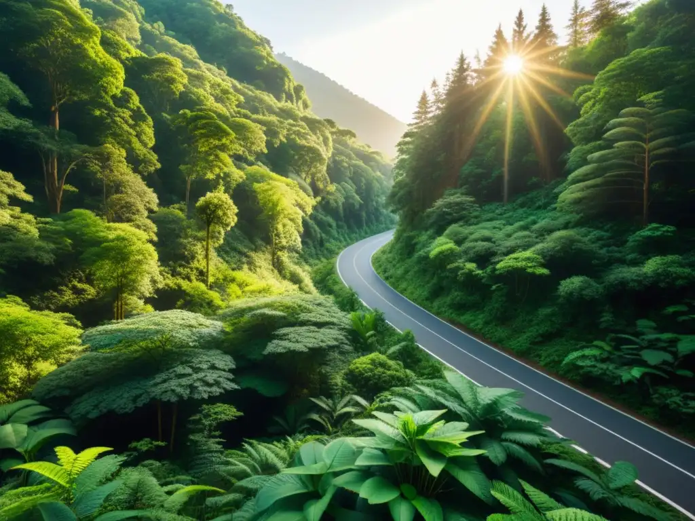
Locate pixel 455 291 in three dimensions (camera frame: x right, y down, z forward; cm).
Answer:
(674, 193, 2131)

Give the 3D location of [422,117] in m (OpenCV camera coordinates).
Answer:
(7.87, -14.98, 35.69)

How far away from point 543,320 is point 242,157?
2672 centimetres

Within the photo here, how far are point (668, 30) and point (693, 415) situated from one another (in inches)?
849

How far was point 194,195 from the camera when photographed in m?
23.6

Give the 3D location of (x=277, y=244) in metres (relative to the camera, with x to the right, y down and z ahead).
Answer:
(-5.59, -1.27, 27.06)

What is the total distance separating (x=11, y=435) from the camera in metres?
6.50

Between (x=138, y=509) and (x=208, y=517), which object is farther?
(x=208, y=517)

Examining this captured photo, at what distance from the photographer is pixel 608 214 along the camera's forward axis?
1797cm

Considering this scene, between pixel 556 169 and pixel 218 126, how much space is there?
25.7 metres

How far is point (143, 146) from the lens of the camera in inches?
710

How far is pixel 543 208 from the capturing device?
2380 cm

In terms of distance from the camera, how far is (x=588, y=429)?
1028 centimetres

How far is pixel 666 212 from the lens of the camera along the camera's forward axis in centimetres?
1636

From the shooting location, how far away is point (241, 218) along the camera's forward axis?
26.5 m

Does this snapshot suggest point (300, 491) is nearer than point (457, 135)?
Yes

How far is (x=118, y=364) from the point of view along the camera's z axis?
905cm

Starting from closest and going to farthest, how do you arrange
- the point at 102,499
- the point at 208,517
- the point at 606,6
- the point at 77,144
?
the point at 102,499, the point at 208,517, the point at 77,144, the point at 606,6

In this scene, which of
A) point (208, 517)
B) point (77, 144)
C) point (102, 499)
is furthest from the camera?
point (77, 144)

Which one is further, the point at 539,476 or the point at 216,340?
the point at 216,340

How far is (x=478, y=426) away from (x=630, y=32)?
103 ft

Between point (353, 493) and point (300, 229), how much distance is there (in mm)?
22898

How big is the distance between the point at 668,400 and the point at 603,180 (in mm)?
11029
